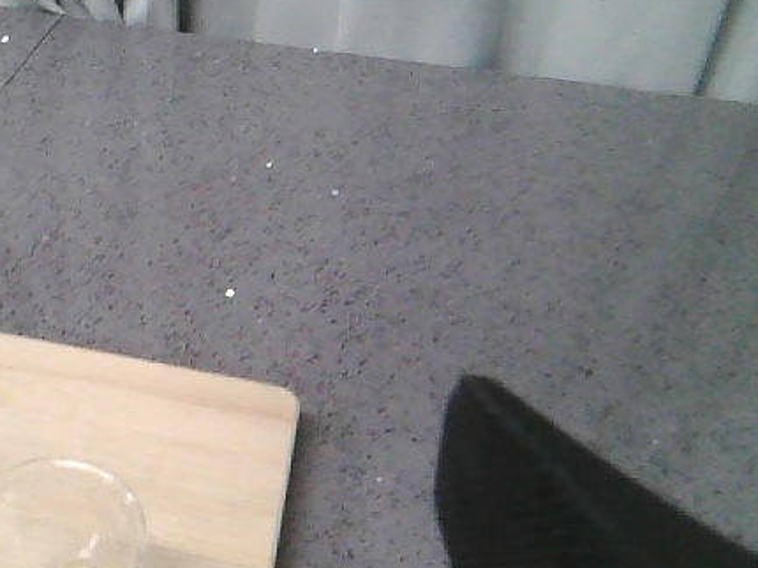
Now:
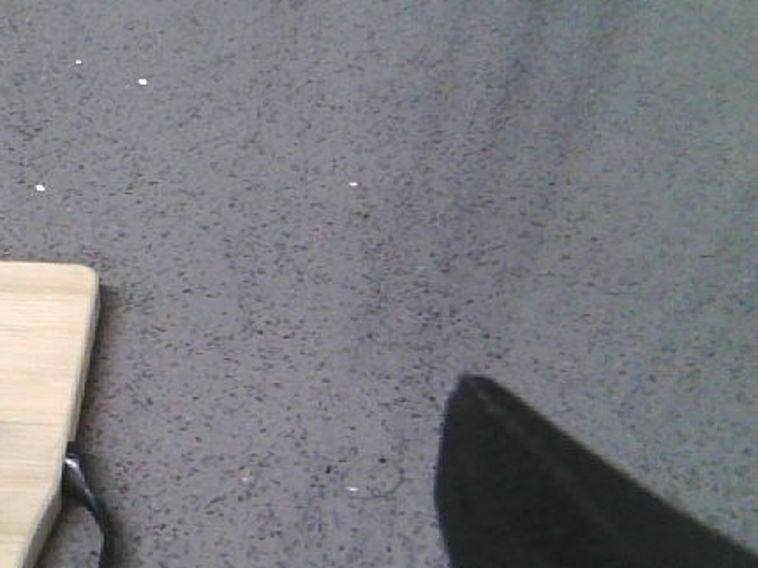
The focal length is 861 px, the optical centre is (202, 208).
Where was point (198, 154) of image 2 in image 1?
[396, 276]
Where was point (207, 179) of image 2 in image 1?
[407, 305]
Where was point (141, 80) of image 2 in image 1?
[334, 190]
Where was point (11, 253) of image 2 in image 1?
[200, 359]
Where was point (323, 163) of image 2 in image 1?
[535, 303]
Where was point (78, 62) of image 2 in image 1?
[268, 165]
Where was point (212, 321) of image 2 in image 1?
[419, 470]
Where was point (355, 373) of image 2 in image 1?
hidden
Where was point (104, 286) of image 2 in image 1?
[303, 413]
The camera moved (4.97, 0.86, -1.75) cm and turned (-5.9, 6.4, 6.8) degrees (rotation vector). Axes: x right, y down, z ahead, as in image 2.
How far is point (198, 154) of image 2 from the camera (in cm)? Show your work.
In image 1: (396, 276)
Lens distortion: small
Without the rotation = (396, 276) rotated by (5.9, -6.4, -6.8) degrees = (298, 170)
Disparity in x = 298 - 198 = 100 px
Pixels from centre = 298 - 202 = 96 px
Depth = (focal length * move right - pixels from centre * move ahead) / disparity = (861 * 4.97 - 96 * (-1.75)) / 100 = (4279.17 - (-168)) / 100 = 4447.17 / 100 = 44.5 cm
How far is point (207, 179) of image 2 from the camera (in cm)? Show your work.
In image 1: (407, 305)
Lens distortion: small
Without the rotation = (407, 305) rotated by (5.9, -6.4, -6.8) degrees = (312, 196)
Disparity in x = 312 - 207 = 105 px
Pixels from centre = 312 - 202 = 110 px
Depth = (focal length * move right - pixels from centre * move ahead) / disparity = (861 * 4.97 - 110 * (-1.75)) / 105 = (4279.17 - (-192.5)) / 105 = 4471.67 / 105 = 42.6 cm
